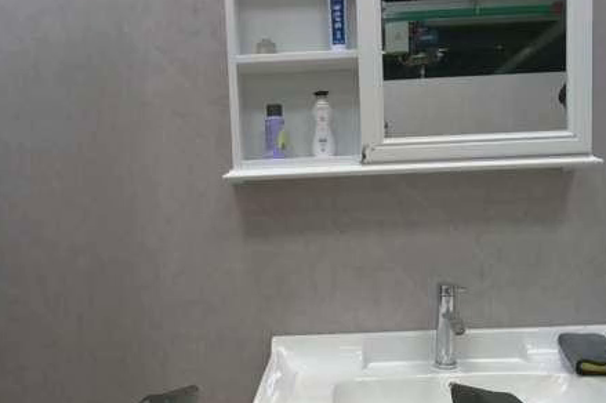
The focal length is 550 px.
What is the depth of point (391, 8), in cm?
111.1
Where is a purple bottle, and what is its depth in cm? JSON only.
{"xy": [275, 135], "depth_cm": 113.5}
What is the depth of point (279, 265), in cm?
124.0
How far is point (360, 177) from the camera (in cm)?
119.3
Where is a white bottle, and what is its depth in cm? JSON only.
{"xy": [325, 140], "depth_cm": 114.8}
